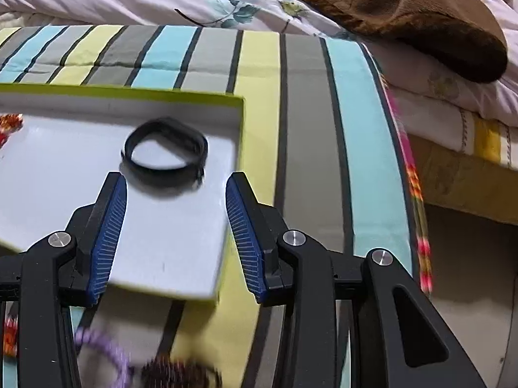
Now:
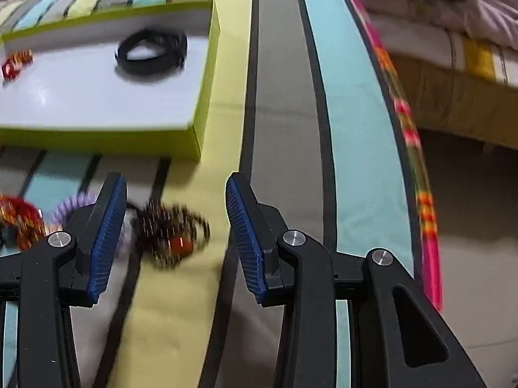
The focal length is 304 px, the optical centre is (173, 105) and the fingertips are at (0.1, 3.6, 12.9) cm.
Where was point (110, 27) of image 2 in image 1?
[116, 104]
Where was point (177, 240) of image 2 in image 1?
out of view
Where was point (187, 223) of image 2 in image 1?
[199, 377]
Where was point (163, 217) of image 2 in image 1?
[174, 371]
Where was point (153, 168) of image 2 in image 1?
[164, 310]
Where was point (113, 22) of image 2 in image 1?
[119, 100]
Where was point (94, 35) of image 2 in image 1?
[96, 109]
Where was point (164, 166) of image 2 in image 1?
[177, 310]
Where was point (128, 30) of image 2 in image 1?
[137, 113]
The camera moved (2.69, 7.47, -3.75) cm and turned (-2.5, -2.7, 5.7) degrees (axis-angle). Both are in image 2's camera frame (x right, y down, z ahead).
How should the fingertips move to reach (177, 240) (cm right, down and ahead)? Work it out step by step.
Same point in image 1: out of view, so can't triangulate
Depth by eye ≈ 14.7 cm
Right of the camera ≈ 0.2 cm
Down from the camera ≈ 7.0 cm
Offset = (right, down, depth) − fingertips = (0.2, 7.0, 14.7) − (0.1, 3.6, 12.9) = (0.1, 3.4, 1.8) cm
If I closed now, would that point be between the fingertips? no
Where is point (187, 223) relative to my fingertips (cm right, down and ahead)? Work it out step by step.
Same point in image 1: (199, 377)
Lens distortion: too large to triangulate
Depth by eye ≈ 15.2 cm
Right of the camera ≈ 0.7 cm
Down from the camera ≈ 6.2 cm
Offset = (right, down, depth) − fingertips = (0.7, 6.2, 15.2) − (0.1, 3.6, 12.9) = (0.6, 2.6, 2.3) cm
If I closed now, would that point be between the fingertips? no
